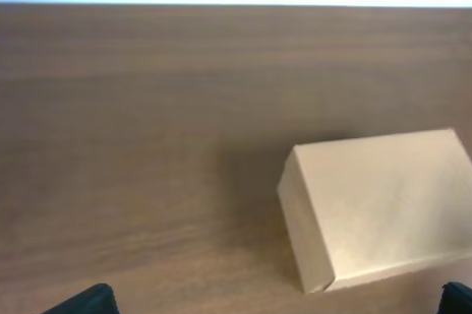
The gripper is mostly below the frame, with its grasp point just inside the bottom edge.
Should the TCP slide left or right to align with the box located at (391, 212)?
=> Right
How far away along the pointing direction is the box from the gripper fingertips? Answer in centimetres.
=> 19.8 centimetres
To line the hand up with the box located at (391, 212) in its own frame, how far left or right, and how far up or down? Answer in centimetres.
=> 10.3 centimetres right, 9.0 centimetres down
